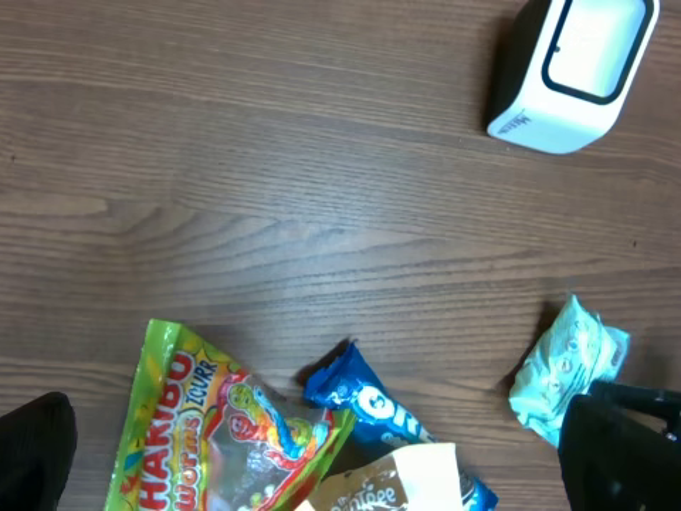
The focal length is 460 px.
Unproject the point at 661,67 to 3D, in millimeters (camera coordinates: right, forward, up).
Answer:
(319, 477, 187)

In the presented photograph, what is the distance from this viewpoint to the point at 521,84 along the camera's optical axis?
37.0 centimetres

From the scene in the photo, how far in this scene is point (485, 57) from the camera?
42.9 centimetres

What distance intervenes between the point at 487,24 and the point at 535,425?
362mm

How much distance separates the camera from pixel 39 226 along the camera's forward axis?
1.083ft

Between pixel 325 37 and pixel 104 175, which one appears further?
pixel 325 37

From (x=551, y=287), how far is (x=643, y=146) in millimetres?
173

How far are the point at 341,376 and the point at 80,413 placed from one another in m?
0.198

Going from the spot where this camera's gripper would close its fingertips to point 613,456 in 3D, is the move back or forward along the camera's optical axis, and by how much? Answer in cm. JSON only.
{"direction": "back", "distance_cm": 1.7}

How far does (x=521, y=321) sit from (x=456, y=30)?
269 millimetres

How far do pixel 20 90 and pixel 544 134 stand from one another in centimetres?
42.2

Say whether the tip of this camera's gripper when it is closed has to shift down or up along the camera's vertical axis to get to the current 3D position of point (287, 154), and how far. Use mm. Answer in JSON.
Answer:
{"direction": "up", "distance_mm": 118}

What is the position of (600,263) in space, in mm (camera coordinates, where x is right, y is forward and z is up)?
(245, 449, -7)

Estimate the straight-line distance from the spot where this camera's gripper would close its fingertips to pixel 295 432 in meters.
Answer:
0.235

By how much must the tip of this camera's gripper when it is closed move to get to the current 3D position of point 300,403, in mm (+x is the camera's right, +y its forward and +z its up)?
(-26, 277, -86)

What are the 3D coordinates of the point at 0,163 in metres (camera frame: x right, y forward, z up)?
(-0.253, 0.325, 0.068)

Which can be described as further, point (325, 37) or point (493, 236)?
point (493, 236)

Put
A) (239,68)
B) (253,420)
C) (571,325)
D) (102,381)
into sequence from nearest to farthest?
(253,420) < (102,381) < (239,68) < (571,325)

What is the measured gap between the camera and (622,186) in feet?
1.505

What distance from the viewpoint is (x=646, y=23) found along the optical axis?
0.366 meters

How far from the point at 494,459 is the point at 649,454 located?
381mm

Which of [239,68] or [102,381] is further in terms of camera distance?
[239,68]

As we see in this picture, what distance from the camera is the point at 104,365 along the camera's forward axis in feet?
1.106

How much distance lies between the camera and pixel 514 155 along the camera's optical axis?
431mm

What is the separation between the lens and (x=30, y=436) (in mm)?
77

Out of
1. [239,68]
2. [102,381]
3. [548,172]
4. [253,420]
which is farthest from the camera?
[548,172]

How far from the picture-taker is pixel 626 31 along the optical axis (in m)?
0.366
